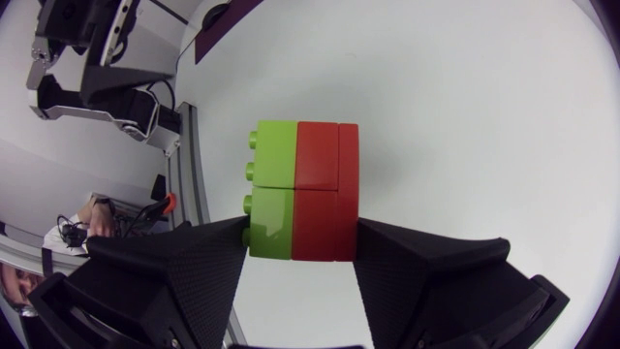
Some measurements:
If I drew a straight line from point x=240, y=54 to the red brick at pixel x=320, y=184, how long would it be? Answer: around 16.6 inches
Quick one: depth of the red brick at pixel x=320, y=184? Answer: around 4.4 inches
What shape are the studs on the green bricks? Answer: Short, round cylinders
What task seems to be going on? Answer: The gripper seems to be holding or moving some joined toy bricks over a white table.
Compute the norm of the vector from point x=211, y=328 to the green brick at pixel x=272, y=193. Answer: around 2.8 inches
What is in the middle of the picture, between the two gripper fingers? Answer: It is a block made of green and red toy building bricks joined together.
